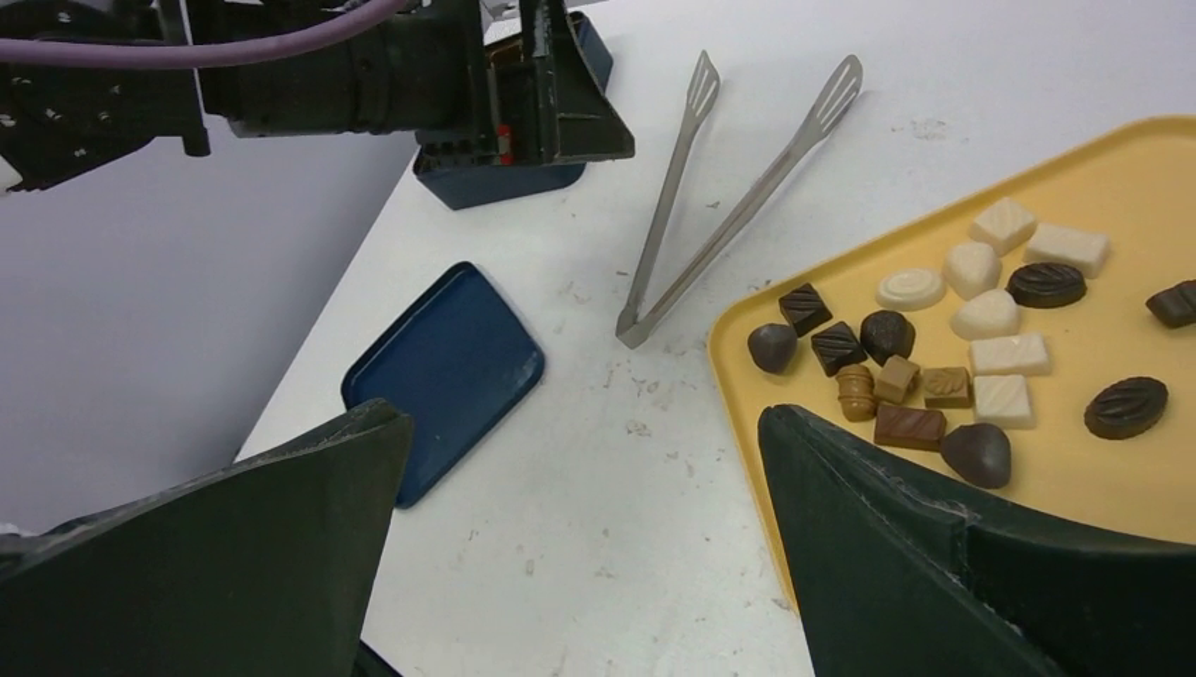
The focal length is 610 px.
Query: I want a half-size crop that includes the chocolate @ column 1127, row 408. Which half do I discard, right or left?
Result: left
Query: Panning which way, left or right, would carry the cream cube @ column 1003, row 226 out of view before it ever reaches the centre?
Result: left
